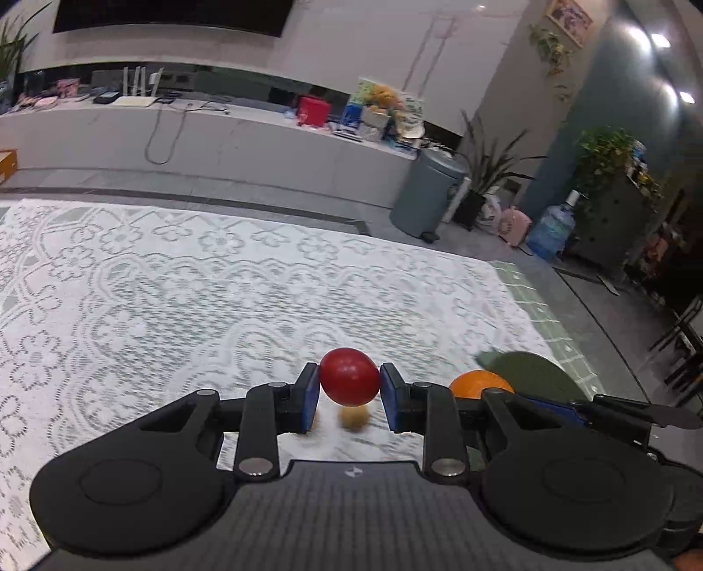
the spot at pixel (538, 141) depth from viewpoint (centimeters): 186
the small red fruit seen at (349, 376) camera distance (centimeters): 14
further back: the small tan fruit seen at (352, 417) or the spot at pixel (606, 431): small tan fruit seen at (352, 417)
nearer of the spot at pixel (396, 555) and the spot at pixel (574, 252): spot at pixel (396, 555)
